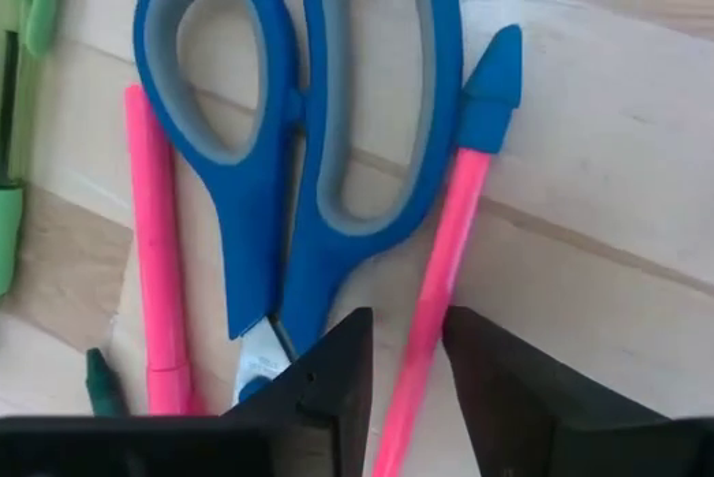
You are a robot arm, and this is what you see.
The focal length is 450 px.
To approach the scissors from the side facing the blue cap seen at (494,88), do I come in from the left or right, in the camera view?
right
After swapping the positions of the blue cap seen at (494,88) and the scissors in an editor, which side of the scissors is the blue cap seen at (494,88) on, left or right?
left
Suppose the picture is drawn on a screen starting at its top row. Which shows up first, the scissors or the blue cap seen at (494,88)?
the blue cap
